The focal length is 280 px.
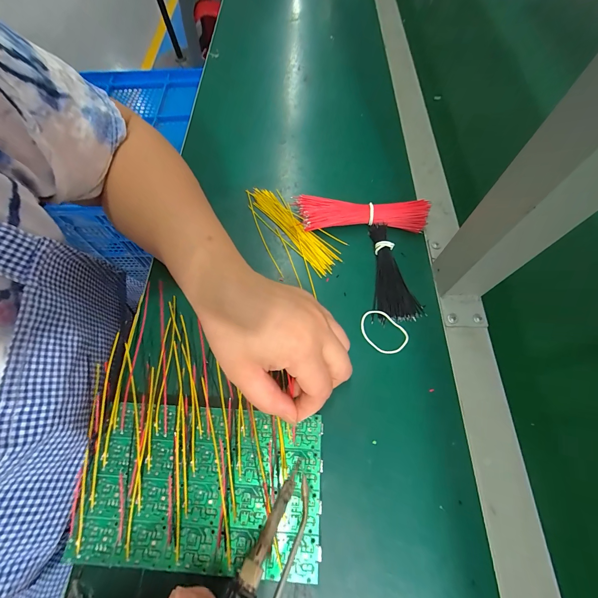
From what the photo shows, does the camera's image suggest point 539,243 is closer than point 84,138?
Yes

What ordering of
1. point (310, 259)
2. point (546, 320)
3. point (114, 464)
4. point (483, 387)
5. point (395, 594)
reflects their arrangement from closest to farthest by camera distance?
point (395, 594)
point (114, 464)
point (483, 387)
point (310, 259)
point (546, 320)

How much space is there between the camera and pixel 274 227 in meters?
0.318

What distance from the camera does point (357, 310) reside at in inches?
10.71

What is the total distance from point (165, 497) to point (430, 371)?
233 mm

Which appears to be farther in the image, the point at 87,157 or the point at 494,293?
the point at 494,293

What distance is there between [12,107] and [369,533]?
37.0 cm

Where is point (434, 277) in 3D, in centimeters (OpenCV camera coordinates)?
(13.7, -2.2, 28.1)

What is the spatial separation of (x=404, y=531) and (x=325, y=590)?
0.221ft

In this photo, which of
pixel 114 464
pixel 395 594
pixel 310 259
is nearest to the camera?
pixel 395 594

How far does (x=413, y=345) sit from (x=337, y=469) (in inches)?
4.90

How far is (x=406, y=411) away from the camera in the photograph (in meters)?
0.233

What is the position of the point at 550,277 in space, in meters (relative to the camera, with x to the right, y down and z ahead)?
(0.476, -0.041, 0.528)

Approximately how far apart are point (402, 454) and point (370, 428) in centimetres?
3.0

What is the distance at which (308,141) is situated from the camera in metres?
1.288

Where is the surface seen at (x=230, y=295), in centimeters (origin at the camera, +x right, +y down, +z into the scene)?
(-4.6, -0.3, 18.8)

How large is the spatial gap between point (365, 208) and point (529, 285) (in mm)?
476

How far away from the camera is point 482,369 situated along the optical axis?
0.804 feet

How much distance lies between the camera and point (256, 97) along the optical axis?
1.329 metres

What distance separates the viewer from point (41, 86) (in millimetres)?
189

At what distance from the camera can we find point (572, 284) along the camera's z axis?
1.695ft

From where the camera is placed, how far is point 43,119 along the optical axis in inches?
7.46
